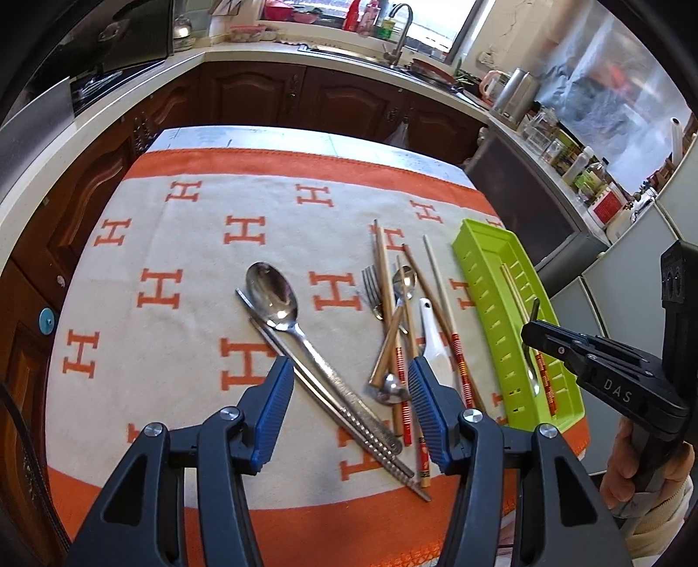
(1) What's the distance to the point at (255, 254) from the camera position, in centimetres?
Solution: Around 26.3 cm.
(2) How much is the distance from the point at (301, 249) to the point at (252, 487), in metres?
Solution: Around 0.233 m.
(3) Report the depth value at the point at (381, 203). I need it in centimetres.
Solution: Around 36.7 cm.
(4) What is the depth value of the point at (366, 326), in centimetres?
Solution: Around 25.5 cm.
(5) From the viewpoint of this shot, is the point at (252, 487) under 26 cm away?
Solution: Yes.
